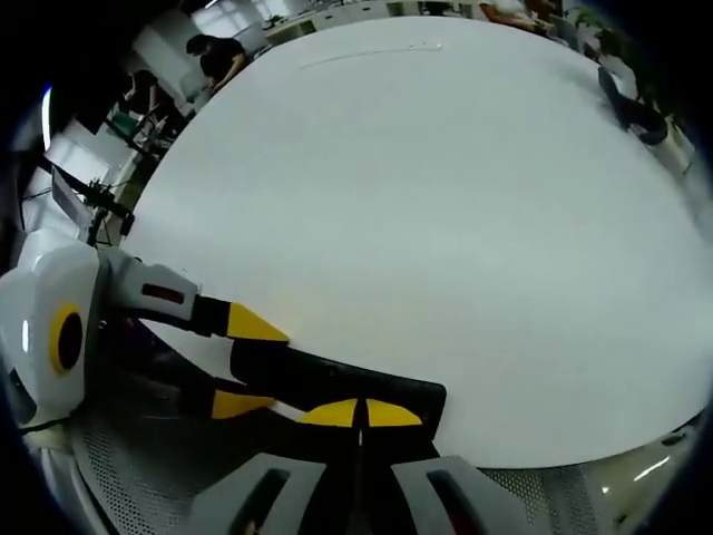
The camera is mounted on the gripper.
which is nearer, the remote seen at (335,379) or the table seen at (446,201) the remote
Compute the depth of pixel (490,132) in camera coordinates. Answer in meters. 0.17 m
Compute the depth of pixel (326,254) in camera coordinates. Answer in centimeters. 17 cm
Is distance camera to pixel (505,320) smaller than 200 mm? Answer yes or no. yes
